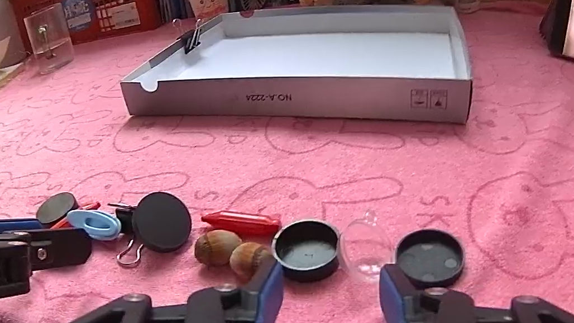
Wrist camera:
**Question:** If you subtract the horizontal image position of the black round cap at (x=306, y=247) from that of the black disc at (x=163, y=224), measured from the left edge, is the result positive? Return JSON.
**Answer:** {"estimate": "no"}

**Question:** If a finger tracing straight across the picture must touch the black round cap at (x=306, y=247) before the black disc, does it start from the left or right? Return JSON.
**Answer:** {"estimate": "right"}

